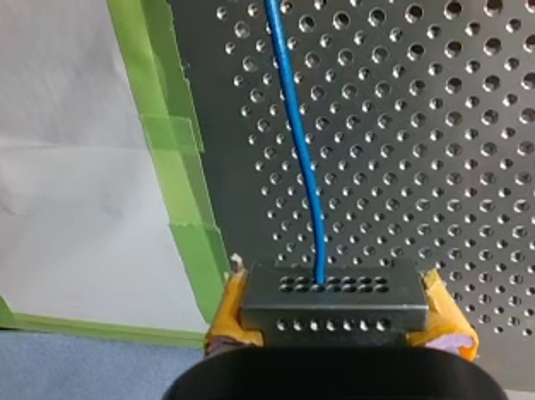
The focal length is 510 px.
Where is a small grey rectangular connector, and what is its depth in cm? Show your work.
Location: (361, 310)
Edges: (241, 306), (426, 301)
Size in pixels = √((426 - 241)² + (306 - 301)²) = 185 px
Physical size ≈ 4.1 cm
Distance from the camera = focal length · physical size / size in pixels = 510 · 4.1 / 185 = 11.3 cm
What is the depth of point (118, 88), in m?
0.350
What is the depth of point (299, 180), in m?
0.360
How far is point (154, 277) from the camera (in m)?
0.457
